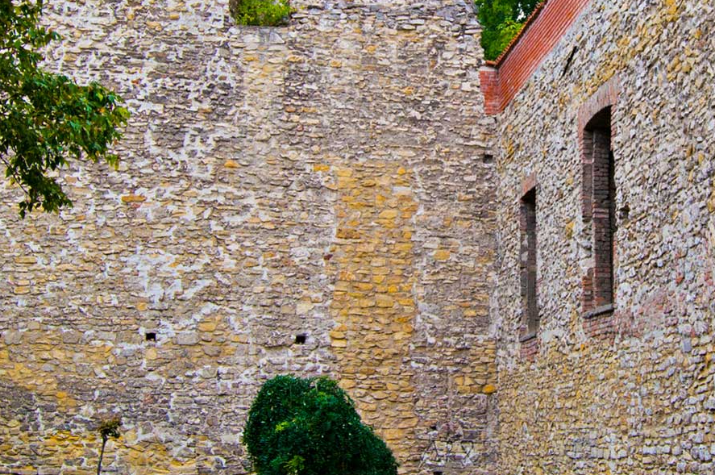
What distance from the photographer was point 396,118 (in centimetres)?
1586

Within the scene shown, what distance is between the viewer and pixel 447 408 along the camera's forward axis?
15.2 m

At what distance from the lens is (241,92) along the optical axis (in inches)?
620

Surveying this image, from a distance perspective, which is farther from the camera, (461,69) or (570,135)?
(461,69)

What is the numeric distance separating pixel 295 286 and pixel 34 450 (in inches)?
146

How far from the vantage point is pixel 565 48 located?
12.5 meters

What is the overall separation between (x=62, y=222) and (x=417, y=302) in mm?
4806

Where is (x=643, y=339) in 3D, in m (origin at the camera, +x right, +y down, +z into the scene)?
(2.58, 0.94, 9.83)

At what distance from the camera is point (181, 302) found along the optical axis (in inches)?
596

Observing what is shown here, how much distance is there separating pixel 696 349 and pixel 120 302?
866 centimetres

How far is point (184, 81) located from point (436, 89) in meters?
3.51

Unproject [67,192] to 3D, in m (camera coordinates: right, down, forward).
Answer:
(-3.78, -0.63, 15.41)

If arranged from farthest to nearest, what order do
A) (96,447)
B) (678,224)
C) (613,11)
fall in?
(96,447), (613,11), (678,224)

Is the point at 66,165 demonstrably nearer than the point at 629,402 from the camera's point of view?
No

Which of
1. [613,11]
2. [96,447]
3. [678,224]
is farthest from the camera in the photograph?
[96,447]

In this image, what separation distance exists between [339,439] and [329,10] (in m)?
7.54

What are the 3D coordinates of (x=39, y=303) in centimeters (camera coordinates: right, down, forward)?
(-401, 80, 1512)

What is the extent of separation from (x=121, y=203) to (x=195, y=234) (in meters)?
1.06

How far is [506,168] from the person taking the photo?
49.6 ft

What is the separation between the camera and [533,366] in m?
13.3

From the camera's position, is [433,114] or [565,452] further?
[433,114]

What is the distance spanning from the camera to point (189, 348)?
49.4ft

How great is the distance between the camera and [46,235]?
15.3 metres
